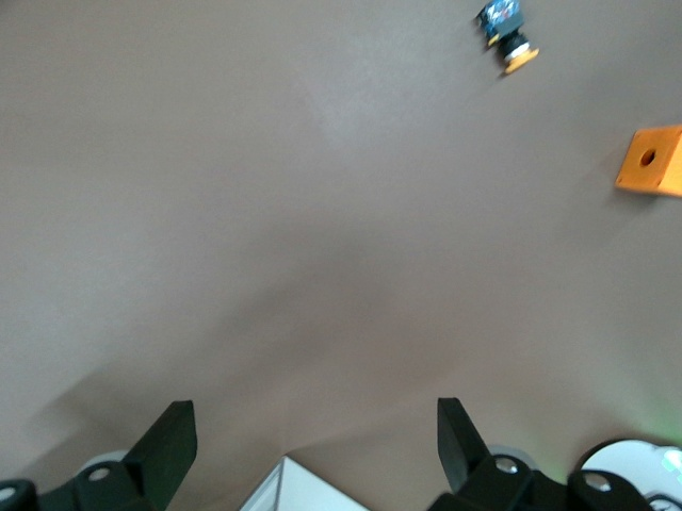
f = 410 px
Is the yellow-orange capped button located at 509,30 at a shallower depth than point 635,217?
yep
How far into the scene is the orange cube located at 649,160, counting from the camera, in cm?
49.9 cm
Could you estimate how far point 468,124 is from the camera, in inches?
20.0 in
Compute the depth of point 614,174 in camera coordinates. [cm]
52.9 cm
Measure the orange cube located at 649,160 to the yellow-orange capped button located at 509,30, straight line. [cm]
23.4 cm
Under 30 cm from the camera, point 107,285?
nope
